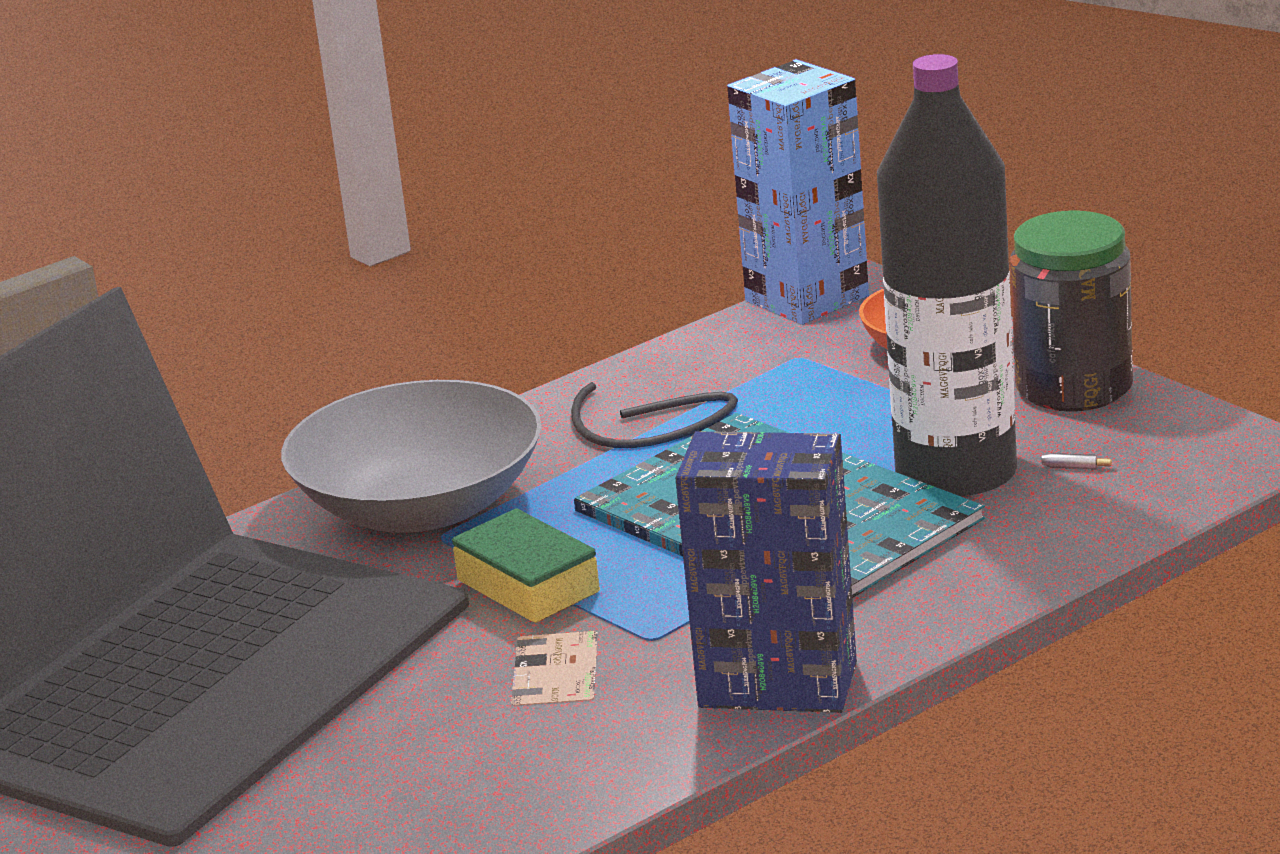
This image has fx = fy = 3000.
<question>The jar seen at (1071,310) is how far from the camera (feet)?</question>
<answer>7.2 ft</answer>
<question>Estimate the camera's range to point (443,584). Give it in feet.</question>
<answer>6.8 ft</answer>
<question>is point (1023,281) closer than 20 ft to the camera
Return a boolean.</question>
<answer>true</answer>
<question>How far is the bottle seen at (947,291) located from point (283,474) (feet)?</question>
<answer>6.6 ft</answer>
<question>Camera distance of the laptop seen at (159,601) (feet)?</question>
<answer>6.8 ft</answer>
